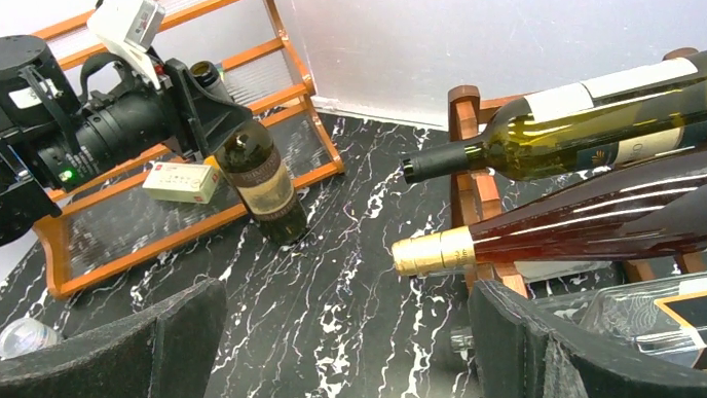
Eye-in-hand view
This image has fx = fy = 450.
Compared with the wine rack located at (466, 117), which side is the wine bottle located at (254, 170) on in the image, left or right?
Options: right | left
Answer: left
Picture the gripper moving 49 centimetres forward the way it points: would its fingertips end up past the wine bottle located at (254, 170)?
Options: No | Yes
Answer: Yes
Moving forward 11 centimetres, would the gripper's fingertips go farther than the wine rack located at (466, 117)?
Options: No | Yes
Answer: No
